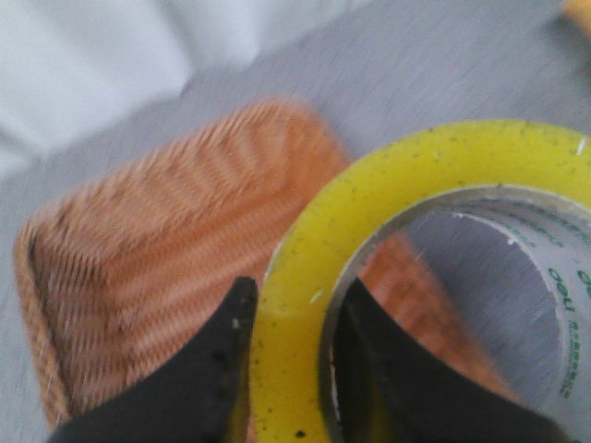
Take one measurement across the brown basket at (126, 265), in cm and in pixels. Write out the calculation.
Real span ≈ 23.4 cm
Opposite edges: (28, 332), (342, 153)
Span in the image = √((342 − 28)² + (332 − 153)²) = 361 px
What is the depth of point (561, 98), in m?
0.369
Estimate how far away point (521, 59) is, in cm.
38.9
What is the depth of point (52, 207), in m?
0.324
